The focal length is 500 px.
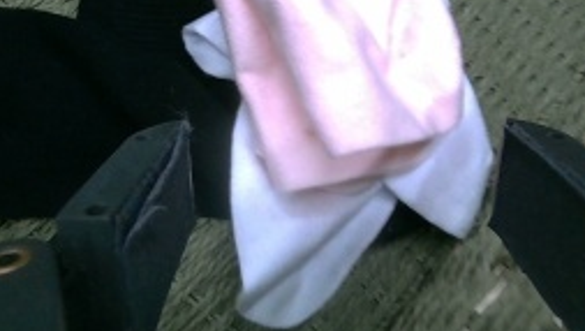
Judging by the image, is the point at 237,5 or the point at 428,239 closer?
the point at 237,5

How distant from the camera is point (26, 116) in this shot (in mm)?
189

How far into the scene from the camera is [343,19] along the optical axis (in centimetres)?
17.9

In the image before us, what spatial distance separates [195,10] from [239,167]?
8.2 centimetres

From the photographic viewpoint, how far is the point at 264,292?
183mm

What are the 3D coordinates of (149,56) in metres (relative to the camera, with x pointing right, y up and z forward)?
(-0.056, 0.043, 0.195)

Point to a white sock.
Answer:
[315, 251]

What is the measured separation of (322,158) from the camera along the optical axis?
0.596 feet

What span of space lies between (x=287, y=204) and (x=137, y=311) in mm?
114

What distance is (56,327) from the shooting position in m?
0.056

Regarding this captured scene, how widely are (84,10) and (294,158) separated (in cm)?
11.2

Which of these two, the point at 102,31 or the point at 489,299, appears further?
the point at 102,31

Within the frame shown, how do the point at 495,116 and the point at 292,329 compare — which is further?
the point at 495,116

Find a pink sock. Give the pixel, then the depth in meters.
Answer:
(343, 47), 0.175 meters

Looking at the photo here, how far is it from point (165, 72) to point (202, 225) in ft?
0.210

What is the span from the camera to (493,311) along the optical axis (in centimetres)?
14.9

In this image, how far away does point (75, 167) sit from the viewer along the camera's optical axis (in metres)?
0.193

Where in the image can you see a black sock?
[26, 112]

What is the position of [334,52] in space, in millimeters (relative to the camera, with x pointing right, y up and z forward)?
(15, 40, 175)

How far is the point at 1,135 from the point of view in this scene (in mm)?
187
